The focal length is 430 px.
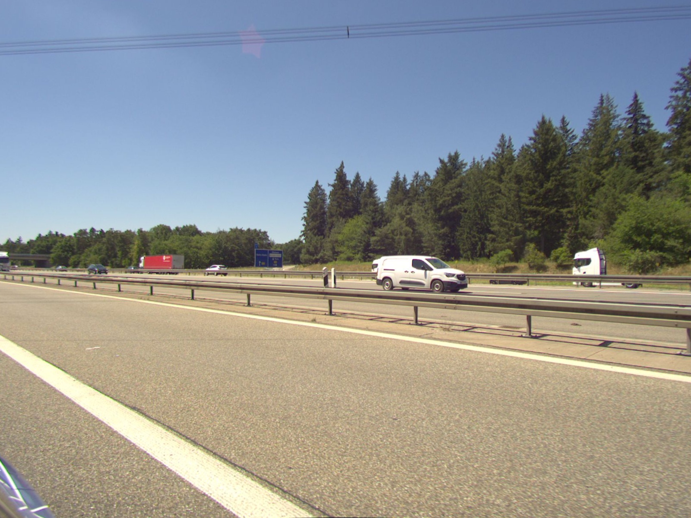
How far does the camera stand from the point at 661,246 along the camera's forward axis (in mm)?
52777

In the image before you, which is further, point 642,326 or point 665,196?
point 665,196

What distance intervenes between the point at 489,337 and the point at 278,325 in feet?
16.8

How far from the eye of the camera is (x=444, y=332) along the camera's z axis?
986 centimetres

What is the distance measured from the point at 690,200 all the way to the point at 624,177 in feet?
41.0

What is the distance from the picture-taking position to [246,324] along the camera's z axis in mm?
11062

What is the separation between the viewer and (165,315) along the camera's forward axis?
1362 cm

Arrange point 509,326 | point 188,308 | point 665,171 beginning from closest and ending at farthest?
point 509,326, point 188,308, point 665,171

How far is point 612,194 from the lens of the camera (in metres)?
72.5

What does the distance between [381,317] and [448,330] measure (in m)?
3.14

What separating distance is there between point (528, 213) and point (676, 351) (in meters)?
75.5

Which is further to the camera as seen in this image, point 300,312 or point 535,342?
point 300,312

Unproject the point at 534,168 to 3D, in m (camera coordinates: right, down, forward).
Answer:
(34.66, -16.07, 78.90)

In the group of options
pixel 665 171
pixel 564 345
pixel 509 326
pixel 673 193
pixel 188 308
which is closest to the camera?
pixel 564 345

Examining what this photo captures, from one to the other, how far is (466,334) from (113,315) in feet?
35.7

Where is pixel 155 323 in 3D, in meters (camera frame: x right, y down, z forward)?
(-5.11, 1.70, 11.62)

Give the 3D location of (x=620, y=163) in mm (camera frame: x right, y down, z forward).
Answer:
(48104, -16214, 75225)

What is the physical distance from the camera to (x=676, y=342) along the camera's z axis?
846 centimetres

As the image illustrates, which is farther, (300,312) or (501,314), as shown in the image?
(300,312)

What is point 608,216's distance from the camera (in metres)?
69.0

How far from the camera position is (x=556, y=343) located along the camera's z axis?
8333 mm

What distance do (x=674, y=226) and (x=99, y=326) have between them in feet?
205

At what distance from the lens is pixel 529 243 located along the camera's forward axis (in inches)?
3134
